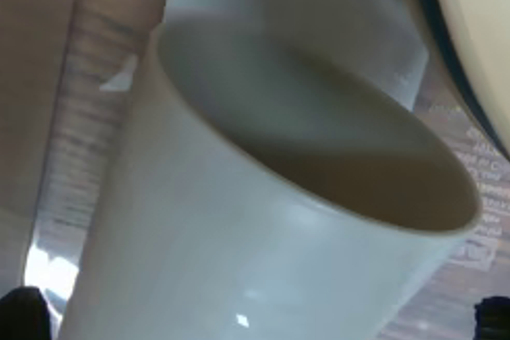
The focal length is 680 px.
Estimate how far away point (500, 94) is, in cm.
8.8
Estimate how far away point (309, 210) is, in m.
0.113
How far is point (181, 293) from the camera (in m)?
0.124
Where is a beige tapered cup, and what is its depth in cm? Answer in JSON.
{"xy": [287, 212], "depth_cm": 11.4}
